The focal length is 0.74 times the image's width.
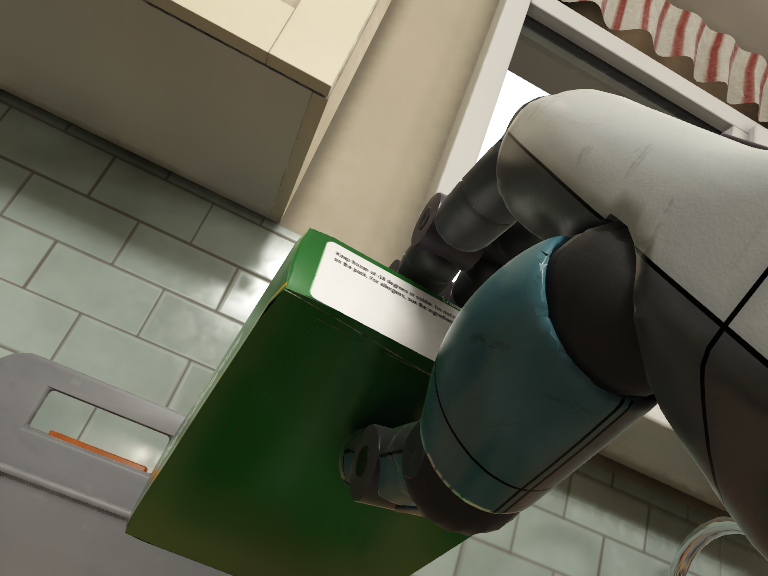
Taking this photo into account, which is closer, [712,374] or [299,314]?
[712,374]

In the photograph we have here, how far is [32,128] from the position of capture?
800 millimetres

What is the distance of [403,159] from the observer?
3.270ft

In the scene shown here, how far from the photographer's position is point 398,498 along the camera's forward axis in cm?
15.8

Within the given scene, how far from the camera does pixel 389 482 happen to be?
157 millimetres

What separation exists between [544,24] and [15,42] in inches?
37.90

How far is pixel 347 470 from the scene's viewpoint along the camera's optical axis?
7.55 inches

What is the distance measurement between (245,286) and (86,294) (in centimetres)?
20.5

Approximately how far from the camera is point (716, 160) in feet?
0.282

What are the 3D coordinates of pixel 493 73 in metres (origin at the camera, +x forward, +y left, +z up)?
(1.061, -0.202, 0.397)

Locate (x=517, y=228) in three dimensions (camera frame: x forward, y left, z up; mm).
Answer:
(199, -46, 21)

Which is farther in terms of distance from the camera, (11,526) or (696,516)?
(696,516)

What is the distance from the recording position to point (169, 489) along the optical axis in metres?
0.244

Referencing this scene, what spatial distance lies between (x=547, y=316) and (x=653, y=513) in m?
0.995

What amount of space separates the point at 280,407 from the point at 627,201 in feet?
0.467

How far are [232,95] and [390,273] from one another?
0.525 metres

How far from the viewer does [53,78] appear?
2.409 feet

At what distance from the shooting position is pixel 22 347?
2.324 feet

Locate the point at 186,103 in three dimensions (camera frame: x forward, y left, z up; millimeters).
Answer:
(687, 237, 221)

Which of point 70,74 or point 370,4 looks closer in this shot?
point 370,4

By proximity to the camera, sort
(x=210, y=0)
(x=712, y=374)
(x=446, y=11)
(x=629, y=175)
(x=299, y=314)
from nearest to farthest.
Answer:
1. (x=712, y=374)
2. (x=629, y=175)
3. (x=299, y=314)
4. (x=210, y=0)
5. (x=446, y=11)

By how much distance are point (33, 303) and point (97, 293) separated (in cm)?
7.4

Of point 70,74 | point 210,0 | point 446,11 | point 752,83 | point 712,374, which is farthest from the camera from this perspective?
point 752,83
